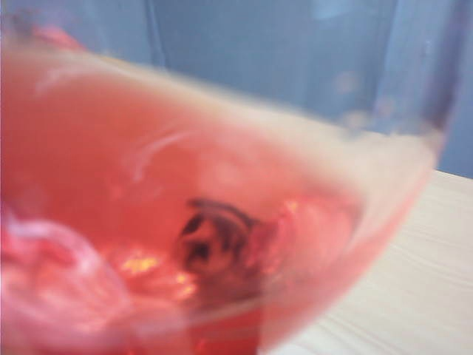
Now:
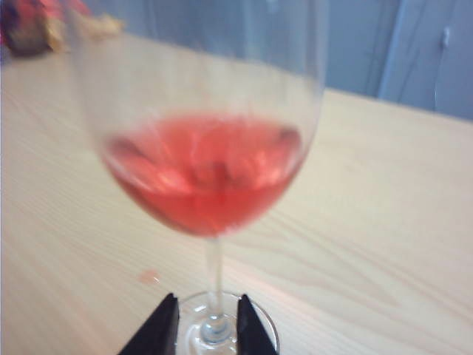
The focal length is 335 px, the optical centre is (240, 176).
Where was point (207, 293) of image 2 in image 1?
out of view
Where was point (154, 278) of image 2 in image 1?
out of view
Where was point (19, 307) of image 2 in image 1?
out of view
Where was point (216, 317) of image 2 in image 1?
out of view
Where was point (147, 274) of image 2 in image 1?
out of view
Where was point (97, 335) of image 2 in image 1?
out of view
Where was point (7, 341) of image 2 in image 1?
out of view
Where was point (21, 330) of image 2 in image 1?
out of view
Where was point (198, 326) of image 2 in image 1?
out of view
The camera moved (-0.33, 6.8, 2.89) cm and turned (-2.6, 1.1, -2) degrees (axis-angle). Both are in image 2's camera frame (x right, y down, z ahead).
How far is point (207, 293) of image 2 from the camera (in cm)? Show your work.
Same point in image 1: out of view, so can't triangulate
Depth ≈ 22.4 cm
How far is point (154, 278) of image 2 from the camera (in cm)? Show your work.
Same point in image 1: out of view, so can't triangulate
Depth ≈ 23.4 cm
